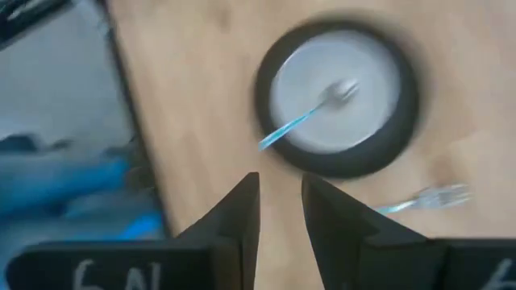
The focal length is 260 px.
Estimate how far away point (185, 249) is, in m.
0.034
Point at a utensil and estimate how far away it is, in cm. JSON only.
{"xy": [337, 93], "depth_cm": 40.6}
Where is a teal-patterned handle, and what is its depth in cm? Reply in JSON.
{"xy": [289, 126], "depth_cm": 41.4}
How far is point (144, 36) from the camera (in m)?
0.507
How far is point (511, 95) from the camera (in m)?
0.346
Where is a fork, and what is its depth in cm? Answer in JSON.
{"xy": [434, 197], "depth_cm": 36.9}
